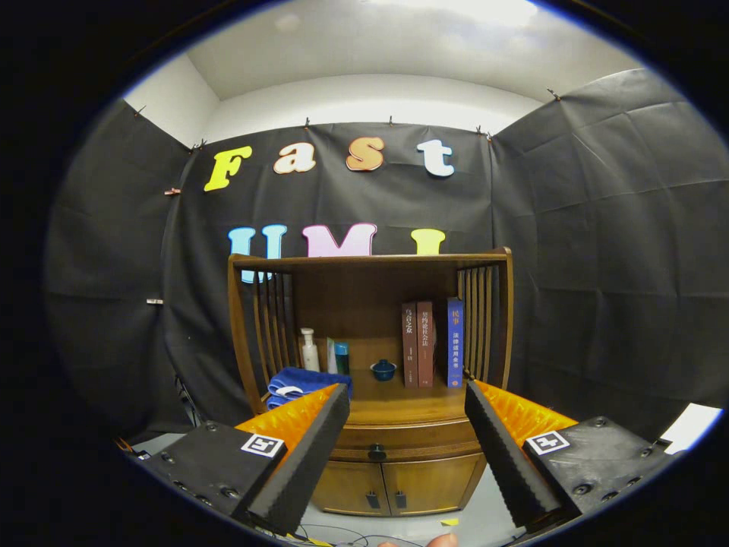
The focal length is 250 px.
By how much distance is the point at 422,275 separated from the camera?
0.76 meters

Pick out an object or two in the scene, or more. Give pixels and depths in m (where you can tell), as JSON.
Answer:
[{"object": "teal tube", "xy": [342, 358], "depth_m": 0.648}, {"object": "wooden cabinet", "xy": [402, 479]}, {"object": "folded blue towel", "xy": [304, 382], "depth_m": 0.528}, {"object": "dark round knob", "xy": [377, 453], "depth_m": 0.390}, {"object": "small blue lidded pot", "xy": [383, 370], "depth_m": 0.645}, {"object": "white pump bottle", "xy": [309, 351], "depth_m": 0.660}]

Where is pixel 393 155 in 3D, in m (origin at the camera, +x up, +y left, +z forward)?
(0.726, -0.129, 1.189)

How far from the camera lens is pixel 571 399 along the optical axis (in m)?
0.58

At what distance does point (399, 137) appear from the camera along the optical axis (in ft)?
3.96

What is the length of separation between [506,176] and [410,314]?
3.589 ft

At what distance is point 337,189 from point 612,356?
1.42 metres

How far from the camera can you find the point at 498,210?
1152 mm

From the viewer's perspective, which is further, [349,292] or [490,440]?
[349,292]

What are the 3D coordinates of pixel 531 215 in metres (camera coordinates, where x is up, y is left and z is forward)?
(0.326, -0.759, 0.941)

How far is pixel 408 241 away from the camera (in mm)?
1144

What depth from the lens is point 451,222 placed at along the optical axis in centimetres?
114.9

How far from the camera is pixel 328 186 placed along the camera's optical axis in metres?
1.16

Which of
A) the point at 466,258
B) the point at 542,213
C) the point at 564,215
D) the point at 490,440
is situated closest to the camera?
the point at 490,440

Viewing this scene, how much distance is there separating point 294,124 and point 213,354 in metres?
1.55

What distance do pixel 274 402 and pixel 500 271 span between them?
56.9cm

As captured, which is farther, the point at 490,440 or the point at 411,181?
the point at 411,181

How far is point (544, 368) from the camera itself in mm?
776
